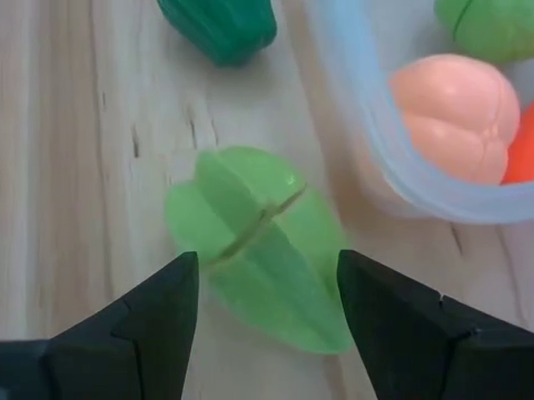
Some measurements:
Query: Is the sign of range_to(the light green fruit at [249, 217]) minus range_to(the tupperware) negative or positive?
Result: Negative.
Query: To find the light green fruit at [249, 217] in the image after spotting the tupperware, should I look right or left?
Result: Left.
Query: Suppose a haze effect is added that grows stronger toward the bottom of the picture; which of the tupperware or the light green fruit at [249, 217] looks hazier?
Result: The light green fruit.
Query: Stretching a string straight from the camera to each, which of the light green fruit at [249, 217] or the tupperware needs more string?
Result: The tupperware.
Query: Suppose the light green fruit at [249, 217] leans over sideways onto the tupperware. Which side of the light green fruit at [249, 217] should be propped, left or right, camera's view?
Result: Right.
